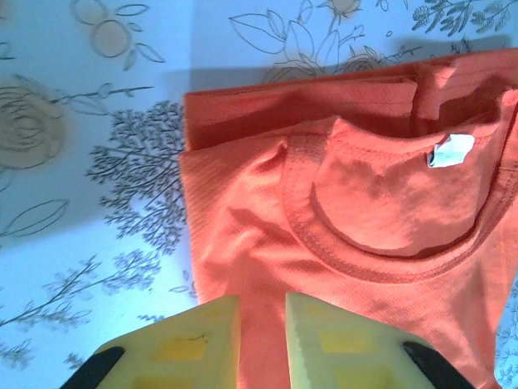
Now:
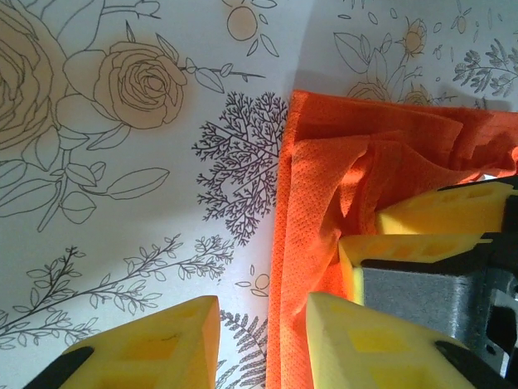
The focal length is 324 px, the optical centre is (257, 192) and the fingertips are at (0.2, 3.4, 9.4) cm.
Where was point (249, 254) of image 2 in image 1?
[178, 261]
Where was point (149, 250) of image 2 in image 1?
[66, 274]
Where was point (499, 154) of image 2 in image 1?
[491, 102]
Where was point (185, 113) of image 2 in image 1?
[69, 143]
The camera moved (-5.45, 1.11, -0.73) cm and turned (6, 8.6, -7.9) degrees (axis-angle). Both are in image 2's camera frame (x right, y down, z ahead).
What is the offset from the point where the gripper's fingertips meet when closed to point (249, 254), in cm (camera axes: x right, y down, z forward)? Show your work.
Match in image 1: (178, 261)
Lens distortion: small
Without the rotation = (178, 261) rotated by (-6, -8.6, 7.9) degrees = (109, 286)
Shift in x = 109 − 249 = -140 px
Pixels from centre = 109 − 257 = -148 px
Depth = (focal length × move right − pixels from centre × move ahead) / shift = (324 × (-5.45) − (-148) × (-0.73)) / (-140) = (-1765.8 − 108.04) / (-140) = -1873.84 / (-140) = 13.4 cm
Right of the camera = (x − centre x) × depth / focal length = (249 − 257) × 13.4 / 324 = -0.3 cm
Down from the camera = (y − centre y) × depth / focal length = (254 − 192) × 13.4 / 324 = 2.6 cm
From the fingertips = (right, down, depth) − fingertips = (-0.3, 2.6, 13.4) − (0.2, 3.4, 9.4) = (-0.5, -0.8, 4.0) cm
Between the fingers? no
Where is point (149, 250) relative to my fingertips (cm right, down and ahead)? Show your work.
Match in image 1: (66, 274)
Lens distortion: small
Without the rotation = (66, 274) rotated by (-6, -8.6, 7.9) degrees = (-28, 288)
Shift in x = -28 − 149 = -177 px
Pixels from centre = -28 − 257 = -285 px
Depth = (focal length × move right − pixels from centre × move ahead) / shift = (324 × (-5.45) − (-285) × (-0.73)) / (-177) = (-1765.8 − 208.05) / (-177) = -1973.85 / (-177) = 11.2 cm
Right of the camera = (x − centre x) × depth / focal length = (149 − 257) × 11.2 / 324 = -3.7 cm
Down from the camera = (y − centre y) × depth / focal length = (250 − 192) × 11.2 / 324 = 2.0 cm
From the fingertips = (right, down, depth) − fingertips = (-3.7, 2.0, 11.2) − (0.2, 3.4, 9.4) = (-3.9, -1.4, 1.8) cm
Between the fingers? no
